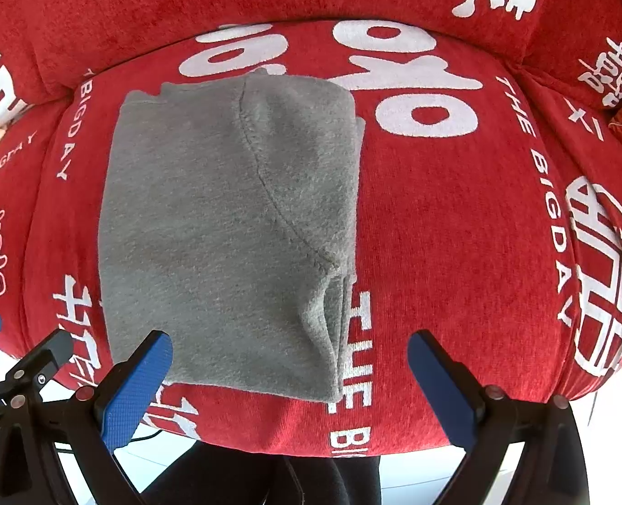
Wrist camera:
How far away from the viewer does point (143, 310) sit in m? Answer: 0.18
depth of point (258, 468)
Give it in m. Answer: 0.35
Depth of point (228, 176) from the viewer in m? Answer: 0.19
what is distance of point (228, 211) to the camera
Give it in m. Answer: 0.18
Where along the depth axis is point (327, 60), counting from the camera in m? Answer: 0.26
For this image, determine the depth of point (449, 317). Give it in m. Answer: 0.22
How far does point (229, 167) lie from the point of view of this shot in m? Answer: 0.19
